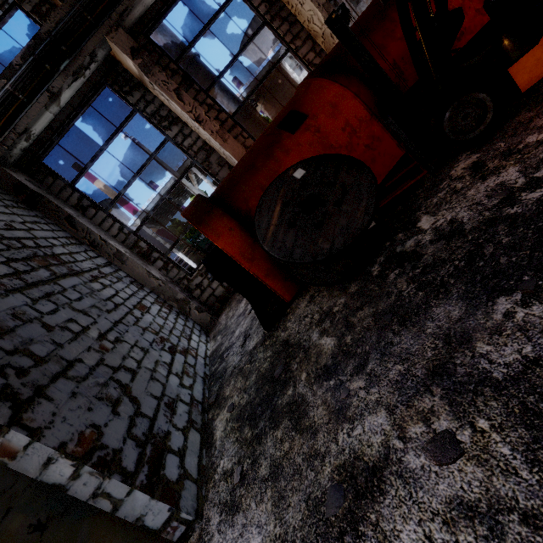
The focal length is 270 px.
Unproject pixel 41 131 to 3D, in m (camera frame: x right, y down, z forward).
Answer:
(-5.74, -3.51, 6.79)

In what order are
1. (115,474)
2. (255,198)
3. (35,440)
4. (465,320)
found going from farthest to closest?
(255,198), (115,474), (35,440), (465,320)

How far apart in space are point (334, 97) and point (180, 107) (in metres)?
4.61

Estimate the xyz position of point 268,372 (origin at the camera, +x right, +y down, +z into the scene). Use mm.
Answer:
(-41, 1383, 3703)

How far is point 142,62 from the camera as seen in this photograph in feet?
21.7

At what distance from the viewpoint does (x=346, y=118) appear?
4.38 m

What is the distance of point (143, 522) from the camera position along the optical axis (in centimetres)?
259

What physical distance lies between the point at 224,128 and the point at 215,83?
1.25 metres

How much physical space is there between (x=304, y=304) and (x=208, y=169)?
589 centimetres

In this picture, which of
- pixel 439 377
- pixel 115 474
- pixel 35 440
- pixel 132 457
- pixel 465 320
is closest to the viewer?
pixel 439 377

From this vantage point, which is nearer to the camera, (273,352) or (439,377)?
(439,377)

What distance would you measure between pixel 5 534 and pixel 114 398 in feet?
4.32

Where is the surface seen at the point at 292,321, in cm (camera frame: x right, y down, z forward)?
(32, 75, 412)

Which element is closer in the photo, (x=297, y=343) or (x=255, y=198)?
(x=297, y=343)

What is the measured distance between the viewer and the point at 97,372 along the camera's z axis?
3469mm

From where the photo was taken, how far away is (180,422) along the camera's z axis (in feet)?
12.3

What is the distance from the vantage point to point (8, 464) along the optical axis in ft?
7.47

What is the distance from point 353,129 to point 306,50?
19.5 ft

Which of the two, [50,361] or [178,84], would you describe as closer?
[50,361]

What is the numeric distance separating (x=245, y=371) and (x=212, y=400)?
749mm

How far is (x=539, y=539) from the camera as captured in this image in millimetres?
1052

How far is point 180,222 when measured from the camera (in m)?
63.3

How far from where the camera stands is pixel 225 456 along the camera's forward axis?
10.5 feet
